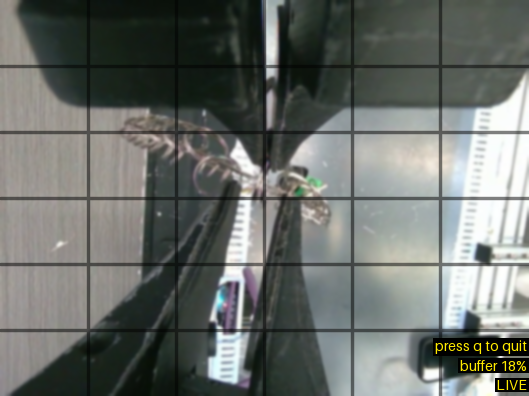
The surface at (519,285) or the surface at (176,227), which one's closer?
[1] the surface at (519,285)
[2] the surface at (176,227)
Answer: 2
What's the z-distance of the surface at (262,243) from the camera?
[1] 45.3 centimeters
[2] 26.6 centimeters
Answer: 1
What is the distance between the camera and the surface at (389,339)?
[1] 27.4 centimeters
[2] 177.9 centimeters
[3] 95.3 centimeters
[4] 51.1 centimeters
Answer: 4
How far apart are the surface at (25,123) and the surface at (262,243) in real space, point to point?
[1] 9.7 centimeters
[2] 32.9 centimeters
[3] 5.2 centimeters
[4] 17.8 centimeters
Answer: 2
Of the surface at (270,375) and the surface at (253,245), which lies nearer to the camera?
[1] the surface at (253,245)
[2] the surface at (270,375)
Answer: 2
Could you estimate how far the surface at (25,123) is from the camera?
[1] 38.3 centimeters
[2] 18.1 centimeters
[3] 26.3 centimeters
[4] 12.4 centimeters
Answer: 1
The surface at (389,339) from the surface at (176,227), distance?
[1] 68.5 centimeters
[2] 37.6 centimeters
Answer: 2
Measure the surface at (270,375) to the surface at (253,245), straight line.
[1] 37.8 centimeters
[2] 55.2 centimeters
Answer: 1
